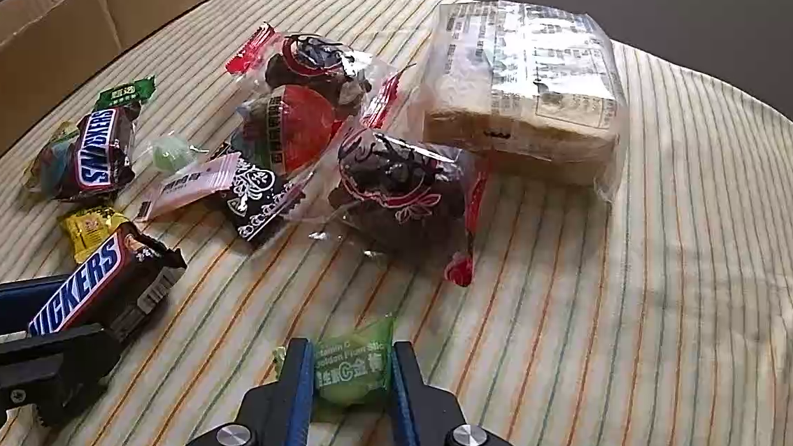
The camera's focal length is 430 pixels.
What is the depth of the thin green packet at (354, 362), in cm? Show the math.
True size ≈ 2.1 cm
Endpoints: (354, 331), (354, 405)
Size in pixels = 405 − 331 = 74 px
Distance from the camera = focal length × true size / size in pixels = 430 × 2.1 / 74 = 12.2 cm
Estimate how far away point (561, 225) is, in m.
0.15
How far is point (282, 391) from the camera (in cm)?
9.4
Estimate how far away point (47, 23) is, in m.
0.19
